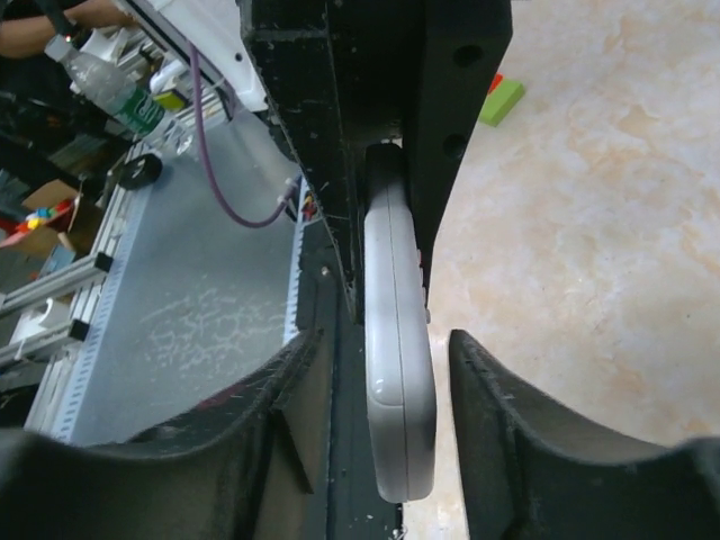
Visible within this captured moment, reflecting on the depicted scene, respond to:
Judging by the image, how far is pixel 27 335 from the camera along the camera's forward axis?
824 mm

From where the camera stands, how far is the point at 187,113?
92.0 cm

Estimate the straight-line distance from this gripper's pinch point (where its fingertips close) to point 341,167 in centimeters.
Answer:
5.6

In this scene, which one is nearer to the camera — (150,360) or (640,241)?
(640,241)

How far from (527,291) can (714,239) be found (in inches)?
5.45

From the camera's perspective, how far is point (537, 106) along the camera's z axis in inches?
18.81

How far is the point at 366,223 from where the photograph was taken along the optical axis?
0.529 ft

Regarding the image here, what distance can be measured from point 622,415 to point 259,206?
497mm

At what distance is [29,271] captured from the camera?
2.940 meters

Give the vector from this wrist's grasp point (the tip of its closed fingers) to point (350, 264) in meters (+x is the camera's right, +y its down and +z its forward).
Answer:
(-0.011, -0.023, 0.028)

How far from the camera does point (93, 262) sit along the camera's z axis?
784 mm

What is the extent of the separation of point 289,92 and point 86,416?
64.7 centimetres

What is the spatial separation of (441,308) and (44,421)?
0.592 meters

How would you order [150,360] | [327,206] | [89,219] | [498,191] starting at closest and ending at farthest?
1. [327,206]
2. [498,191]
3. [150,360]
4. [89,219]

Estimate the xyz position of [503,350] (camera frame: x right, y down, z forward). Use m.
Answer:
(0.114, 0.064, 0.378)

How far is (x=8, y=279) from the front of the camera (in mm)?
3139

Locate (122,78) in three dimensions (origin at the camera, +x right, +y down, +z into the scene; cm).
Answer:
(-36.1, -29.2, 76.8)

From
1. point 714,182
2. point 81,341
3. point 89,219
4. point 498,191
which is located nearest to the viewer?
point 714,182

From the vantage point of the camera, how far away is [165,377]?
1.933 feet

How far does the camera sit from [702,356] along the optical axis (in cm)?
29.8

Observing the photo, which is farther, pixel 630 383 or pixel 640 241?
pixel 640 241

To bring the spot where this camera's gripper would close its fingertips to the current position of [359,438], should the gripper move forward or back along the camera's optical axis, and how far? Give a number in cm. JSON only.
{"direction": "forward", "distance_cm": 25.6}

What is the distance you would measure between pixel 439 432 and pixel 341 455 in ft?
1.111

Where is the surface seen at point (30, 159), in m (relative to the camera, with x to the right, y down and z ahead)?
(-1.706, -0.577, 2.652)

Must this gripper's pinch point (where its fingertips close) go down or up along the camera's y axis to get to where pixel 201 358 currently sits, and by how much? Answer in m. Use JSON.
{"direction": "down", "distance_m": 0.079}

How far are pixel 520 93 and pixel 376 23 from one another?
42.0 cm
